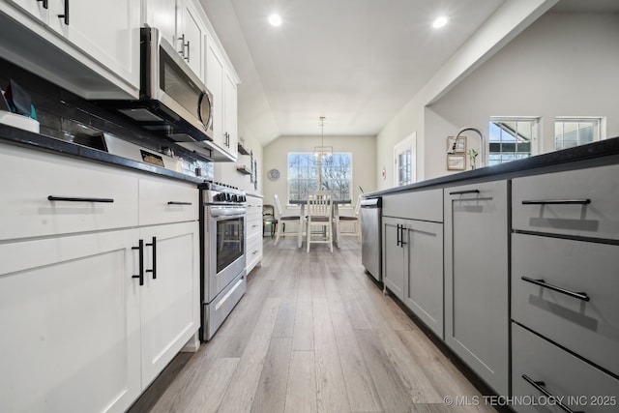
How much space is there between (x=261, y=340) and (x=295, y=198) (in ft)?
18.4

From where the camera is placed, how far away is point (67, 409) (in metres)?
0.59

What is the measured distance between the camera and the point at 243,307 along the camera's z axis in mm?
1811

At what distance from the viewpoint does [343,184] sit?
22.7ft

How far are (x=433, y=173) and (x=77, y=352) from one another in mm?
4501

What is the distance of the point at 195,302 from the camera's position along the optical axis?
4.18 ft

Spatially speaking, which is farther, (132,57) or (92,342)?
(132,57)

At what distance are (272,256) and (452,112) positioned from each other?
3777 mm

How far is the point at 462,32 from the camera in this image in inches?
112

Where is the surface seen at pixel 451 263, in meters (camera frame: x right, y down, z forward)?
(0.65, 0.26, 1.12)

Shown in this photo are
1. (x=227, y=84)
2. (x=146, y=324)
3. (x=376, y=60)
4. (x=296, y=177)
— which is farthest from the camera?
(x=296, y=177)

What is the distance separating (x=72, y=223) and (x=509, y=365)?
53.1 inches

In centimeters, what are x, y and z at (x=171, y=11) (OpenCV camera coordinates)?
(-86, -121, 151)

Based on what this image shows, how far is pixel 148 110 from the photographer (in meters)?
1.42

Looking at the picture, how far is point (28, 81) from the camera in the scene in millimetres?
1018

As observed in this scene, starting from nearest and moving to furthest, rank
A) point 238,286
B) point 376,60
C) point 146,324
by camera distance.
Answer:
point 146,324 < point 238,286 < point 376,60

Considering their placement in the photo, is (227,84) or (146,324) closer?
(146,324)

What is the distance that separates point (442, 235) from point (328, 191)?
3.13 metres

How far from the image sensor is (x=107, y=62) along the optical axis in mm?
1056

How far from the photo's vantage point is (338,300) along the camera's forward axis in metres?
1.94

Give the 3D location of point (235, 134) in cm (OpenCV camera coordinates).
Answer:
(-86, -83, 281)

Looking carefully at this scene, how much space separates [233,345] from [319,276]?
1.41m

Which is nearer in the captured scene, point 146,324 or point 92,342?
point 92,342
